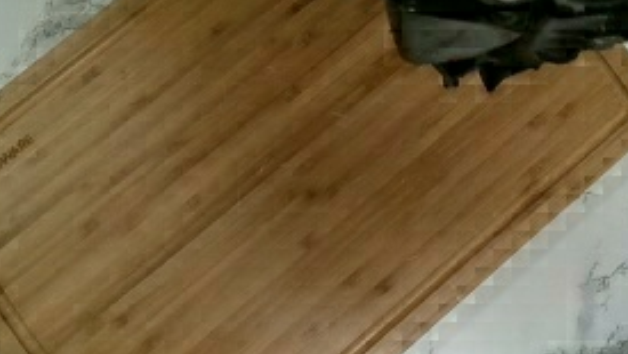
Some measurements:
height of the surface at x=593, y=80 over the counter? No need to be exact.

2 cm

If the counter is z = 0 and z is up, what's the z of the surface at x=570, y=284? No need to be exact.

0 cm

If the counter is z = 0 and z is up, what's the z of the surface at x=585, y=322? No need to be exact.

0 cm

